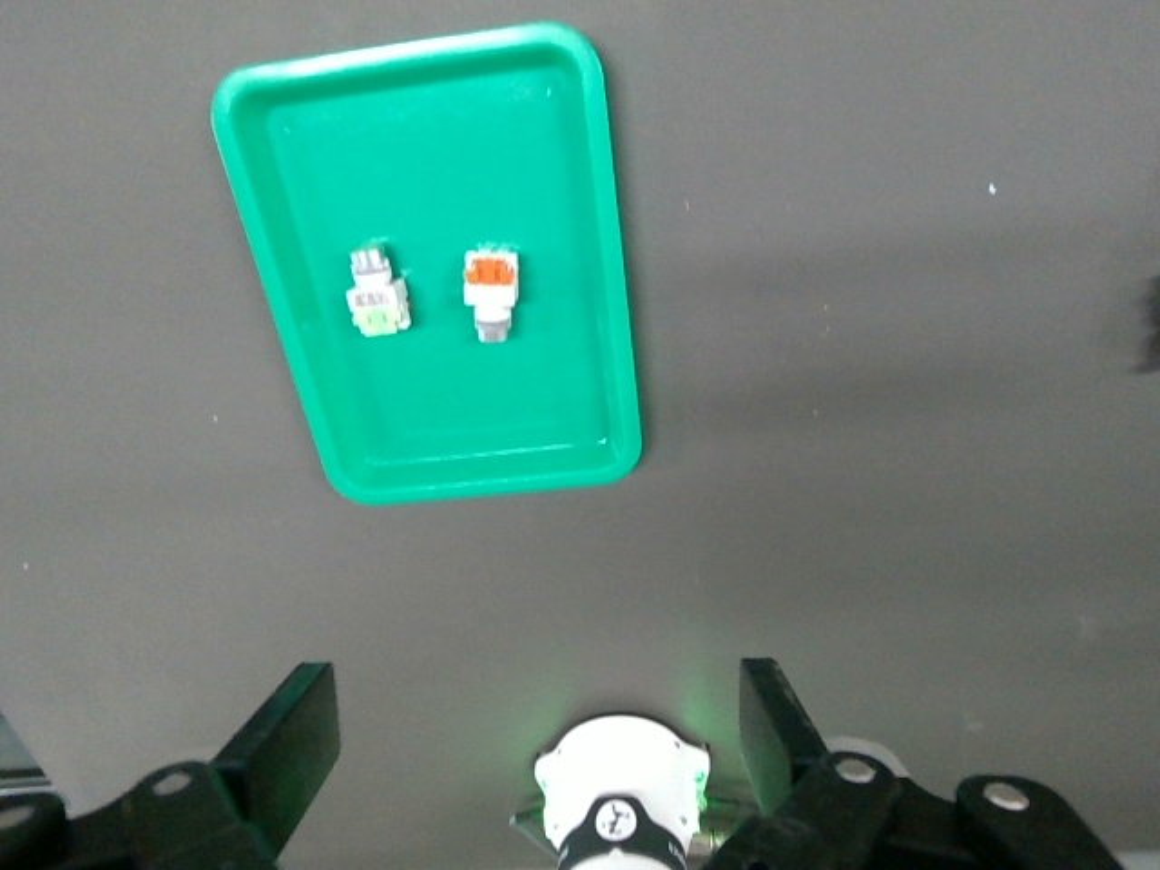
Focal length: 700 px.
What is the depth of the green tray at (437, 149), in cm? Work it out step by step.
Real span ≈ 33.1 cm
Edges: (400, 46), (464, 495)
Span in pixels = √((464 − 400)² + (495 − 46)²) = 454 px
Depth = focal length × real span ÷ span in pixels = 700 × 33.1 ÷ 454 = 51.0 cm
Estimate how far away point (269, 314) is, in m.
0.553
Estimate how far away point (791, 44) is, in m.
0.457
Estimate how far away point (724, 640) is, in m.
0.683
